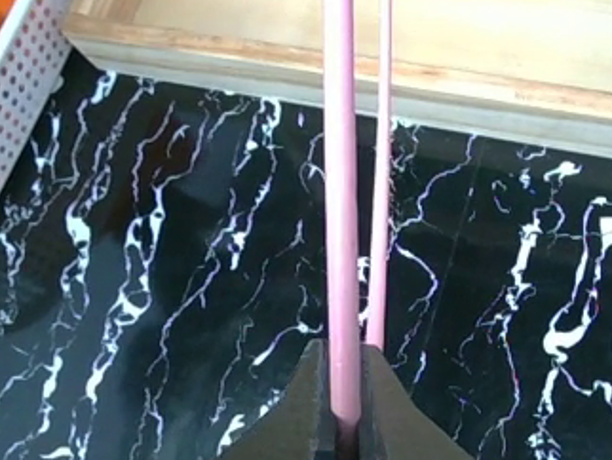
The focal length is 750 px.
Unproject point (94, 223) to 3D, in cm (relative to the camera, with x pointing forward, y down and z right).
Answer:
(55.0, -0.4, -15.2)

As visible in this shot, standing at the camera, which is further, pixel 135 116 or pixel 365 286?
pixel 135 116

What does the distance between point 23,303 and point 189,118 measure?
0.178 meters

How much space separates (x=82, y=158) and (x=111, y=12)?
11.1 cm

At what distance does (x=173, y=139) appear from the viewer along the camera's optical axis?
1.821 ft

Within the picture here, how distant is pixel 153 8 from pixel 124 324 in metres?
0.250

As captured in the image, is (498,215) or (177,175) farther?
(177,175)

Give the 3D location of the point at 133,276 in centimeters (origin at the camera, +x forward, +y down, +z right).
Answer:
(52.5, 3.3, -11.9)

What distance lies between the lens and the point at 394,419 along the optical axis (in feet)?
0.327

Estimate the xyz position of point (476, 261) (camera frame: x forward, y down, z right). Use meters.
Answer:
(0.457, 0.020, 0.106)

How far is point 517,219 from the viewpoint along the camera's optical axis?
45.9 cm

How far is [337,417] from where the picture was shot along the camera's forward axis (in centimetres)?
10.3

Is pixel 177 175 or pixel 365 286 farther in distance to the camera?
pixel 177 175

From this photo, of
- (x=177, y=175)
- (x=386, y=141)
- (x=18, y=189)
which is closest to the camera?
(x=386, y=141)

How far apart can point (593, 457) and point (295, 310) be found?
0.200 m

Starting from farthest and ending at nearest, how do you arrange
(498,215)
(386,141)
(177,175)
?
(177,175)
(386,141)
(498,215)

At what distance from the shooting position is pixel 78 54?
61.0 cm

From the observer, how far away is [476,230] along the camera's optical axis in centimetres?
46.4

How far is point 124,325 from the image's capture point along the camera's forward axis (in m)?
0.513

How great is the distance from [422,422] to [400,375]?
1.170 ft

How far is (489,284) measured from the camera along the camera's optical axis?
0.450 metres

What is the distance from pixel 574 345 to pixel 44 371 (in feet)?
1.153

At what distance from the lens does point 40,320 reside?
1.752 feet
